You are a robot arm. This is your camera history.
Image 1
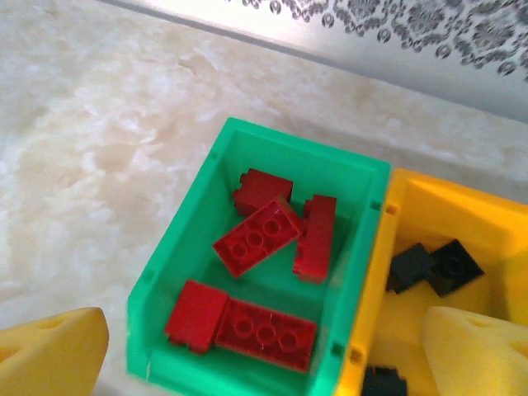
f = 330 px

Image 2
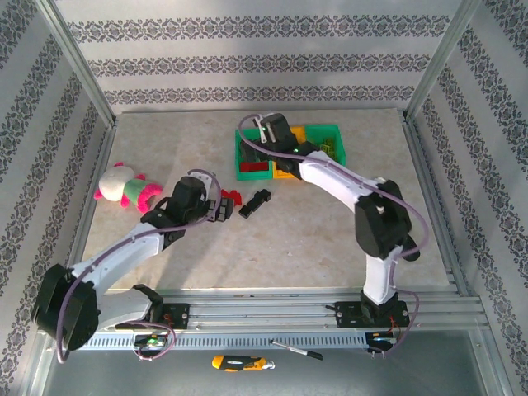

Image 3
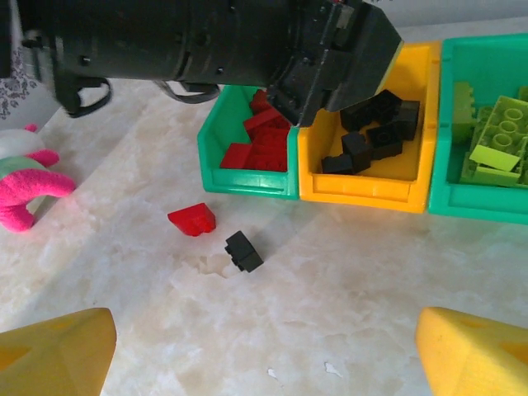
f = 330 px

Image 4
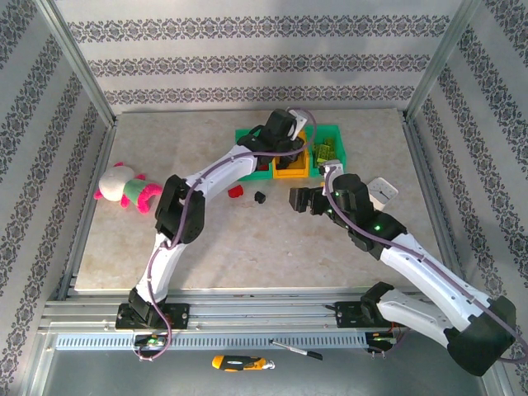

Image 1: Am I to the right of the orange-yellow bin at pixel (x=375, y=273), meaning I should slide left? No.
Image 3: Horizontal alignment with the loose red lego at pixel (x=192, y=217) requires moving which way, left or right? Left.
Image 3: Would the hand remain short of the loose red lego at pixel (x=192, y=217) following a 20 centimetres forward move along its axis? Yes.
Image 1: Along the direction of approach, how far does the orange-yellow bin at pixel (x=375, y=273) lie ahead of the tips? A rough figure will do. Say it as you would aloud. Eight centimetres.
